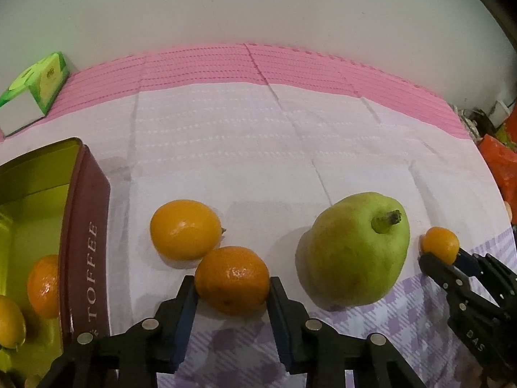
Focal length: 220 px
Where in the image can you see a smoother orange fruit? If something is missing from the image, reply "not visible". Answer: (185, 230)
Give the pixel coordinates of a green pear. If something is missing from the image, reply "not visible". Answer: (353, 249)
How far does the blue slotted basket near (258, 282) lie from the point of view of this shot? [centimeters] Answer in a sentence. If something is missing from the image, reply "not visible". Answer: not visible
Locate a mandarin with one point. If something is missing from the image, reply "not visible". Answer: (232, 280)
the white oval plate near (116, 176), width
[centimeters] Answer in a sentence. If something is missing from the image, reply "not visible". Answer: not visible
